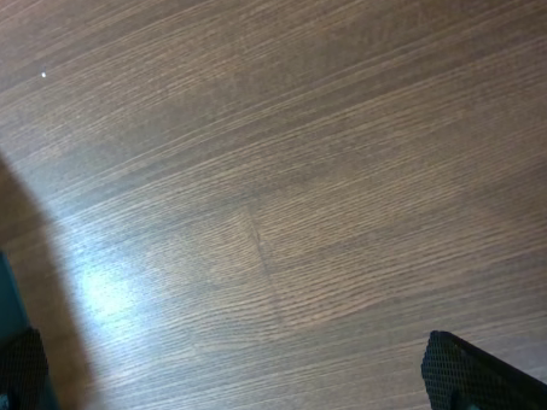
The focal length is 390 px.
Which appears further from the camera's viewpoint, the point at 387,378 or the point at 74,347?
the point at 74,347

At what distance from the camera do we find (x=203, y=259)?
30.5 cm

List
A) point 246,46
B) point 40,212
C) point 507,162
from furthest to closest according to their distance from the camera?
point 40,212 → point 246,46 → point 507,162

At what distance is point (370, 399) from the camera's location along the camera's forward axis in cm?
28.6

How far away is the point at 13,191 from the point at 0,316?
110 millimetres

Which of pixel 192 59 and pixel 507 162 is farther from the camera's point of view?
pixel 192 59

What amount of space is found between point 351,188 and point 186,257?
13.7 cm

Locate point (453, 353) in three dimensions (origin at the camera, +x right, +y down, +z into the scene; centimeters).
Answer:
(3.8, 3.2, 8.7)

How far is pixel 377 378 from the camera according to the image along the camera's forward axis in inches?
11.26

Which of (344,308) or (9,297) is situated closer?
(344,308)

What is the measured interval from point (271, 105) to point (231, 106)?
1.24 inches

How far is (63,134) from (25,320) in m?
0.168

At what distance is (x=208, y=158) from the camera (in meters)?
0.306

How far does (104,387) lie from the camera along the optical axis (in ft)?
1.034

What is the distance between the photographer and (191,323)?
1.003ft

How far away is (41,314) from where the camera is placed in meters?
0.325

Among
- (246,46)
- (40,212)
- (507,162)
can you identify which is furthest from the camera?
(40,212)

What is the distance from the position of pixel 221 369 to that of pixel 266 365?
36mm

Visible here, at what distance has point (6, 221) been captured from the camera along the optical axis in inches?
13.06

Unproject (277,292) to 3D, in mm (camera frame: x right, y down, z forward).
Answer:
(2, 66, 297)

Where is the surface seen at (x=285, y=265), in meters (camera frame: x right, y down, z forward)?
(0.008, 0.046, 0.296)

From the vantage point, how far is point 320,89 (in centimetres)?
29.5

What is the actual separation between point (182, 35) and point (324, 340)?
262 millimetres
